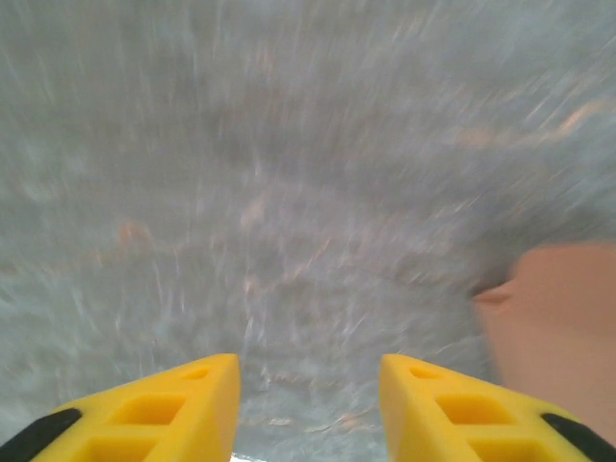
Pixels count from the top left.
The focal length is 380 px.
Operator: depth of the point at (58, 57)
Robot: 243 millimeters
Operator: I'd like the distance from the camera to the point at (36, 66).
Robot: 241 millimeters
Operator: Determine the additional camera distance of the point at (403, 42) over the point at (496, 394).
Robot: 200 millimeters
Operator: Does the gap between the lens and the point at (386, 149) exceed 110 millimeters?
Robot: yes
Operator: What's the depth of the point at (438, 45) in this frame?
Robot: 272 millimeters
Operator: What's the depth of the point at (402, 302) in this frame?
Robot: 251 millimeters
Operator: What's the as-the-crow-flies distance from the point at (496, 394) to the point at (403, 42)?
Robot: 262 millimeters
